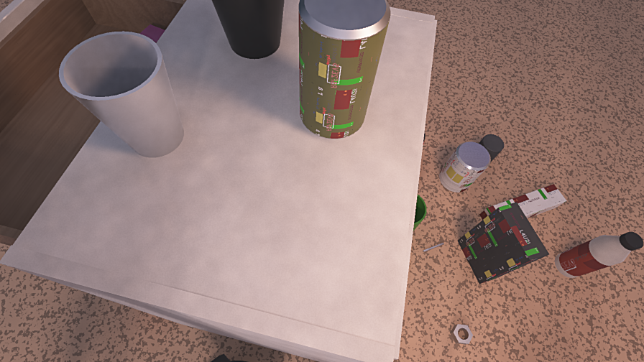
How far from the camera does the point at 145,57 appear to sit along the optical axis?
275 mm

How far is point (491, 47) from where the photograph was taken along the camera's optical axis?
1.052 m

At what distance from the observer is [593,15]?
1156 millimetres

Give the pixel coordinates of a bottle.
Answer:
(597, 253)

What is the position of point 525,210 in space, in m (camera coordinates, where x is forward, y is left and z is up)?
(0.741, -0.445, -0.064)

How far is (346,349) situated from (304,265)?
0.068 m

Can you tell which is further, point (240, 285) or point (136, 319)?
point (136, 319)

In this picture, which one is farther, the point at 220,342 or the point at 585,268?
the point at 585,268

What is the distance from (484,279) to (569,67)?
0.771 meters

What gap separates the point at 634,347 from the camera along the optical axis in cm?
65.4

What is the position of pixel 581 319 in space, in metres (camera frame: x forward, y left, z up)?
(0.674, -0.517, -0.277)

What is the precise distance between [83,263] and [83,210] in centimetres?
4.6

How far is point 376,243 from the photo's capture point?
28.3 centimetres

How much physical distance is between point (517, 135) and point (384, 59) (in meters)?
0.668

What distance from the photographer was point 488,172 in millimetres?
830

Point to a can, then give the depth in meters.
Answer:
(338, 62), 0.244 meters

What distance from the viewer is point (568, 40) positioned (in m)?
1.086

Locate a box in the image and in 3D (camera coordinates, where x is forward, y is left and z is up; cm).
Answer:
(502,243), at (59.8, -31.8, -11.1)

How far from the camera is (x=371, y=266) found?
0.896 ft
